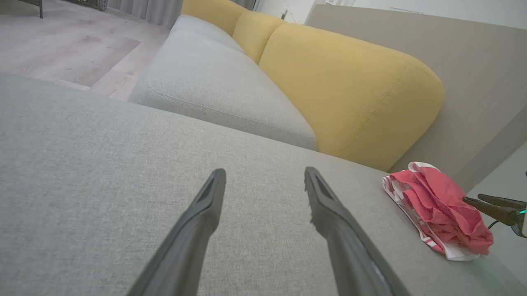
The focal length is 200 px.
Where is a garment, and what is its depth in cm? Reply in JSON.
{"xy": [441, 205], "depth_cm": 31.1}
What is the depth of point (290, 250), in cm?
19.4
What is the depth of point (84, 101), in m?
0.263
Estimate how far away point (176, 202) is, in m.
0.184
